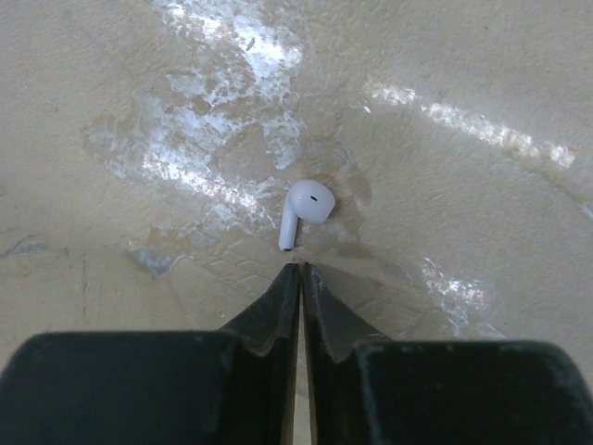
farther-by pixel (435, 36) vs pixel (445, 363) (centimeters):
9
pixel (496, 210) observed depth (centimeters):
13
measured distance pixel (559, 107) to pixel (496, 210) (centimeters):
4
est. distance pixel (127, 59) to pixel (90, 93) (centimeters):
2
pixel (127, 59) observed depth (centimeters):
15
